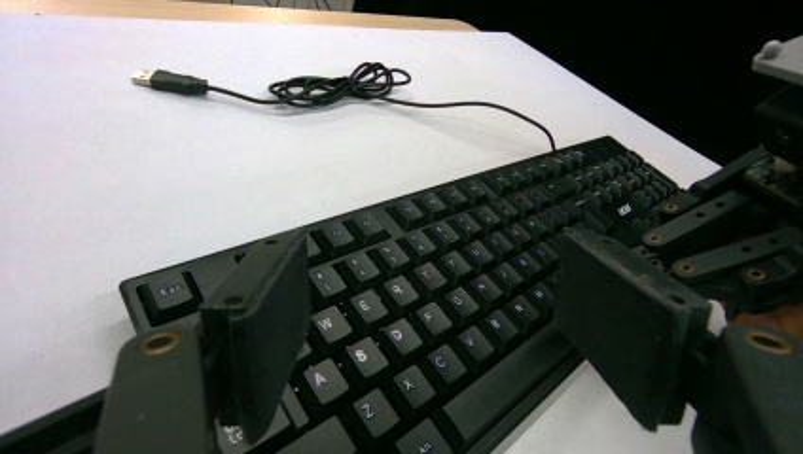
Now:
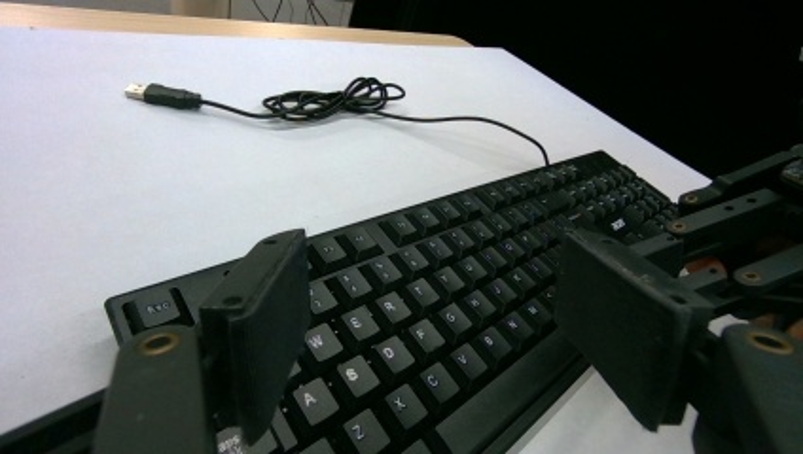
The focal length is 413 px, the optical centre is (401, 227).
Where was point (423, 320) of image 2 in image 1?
[430, 303]
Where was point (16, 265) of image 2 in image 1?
[31, 249]
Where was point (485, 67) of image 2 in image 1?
[491, 52]
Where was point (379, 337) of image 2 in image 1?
[387, 320]
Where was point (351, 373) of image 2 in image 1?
[360, 354]
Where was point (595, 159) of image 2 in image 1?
[602, 145]
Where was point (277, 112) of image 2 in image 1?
[283, 98]
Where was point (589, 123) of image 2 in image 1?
[597, 109]
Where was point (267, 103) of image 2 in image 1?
[273, 88]
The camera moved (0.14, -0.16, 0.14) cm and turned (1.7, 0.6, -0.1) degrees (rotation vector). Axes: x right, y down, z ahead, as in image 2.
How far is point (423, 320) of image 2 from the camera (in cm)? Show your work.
In image 1: (430, 303)
Lens distortion: small
With the camera's turn undone = (430, 303) rotated by (-1.7, -0.6, 0.1) degrees = (426, 316)
Shift in y = 316 − 320 = -4 px, too small to triangulate
Estimated depth ≈ 18.7 cm
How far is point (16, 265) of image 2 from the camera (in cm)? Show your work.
In image 1: (31, 249)
Lens distortion: small
With the camera's turn undone = (31, 249) rotated by (-1.7, -0.6, 0.1) degrees = (22, 261)
Shift in x = 22 − 16 = 6 px, too small to triangulate
Estimated depth ≈ 16.9 cm
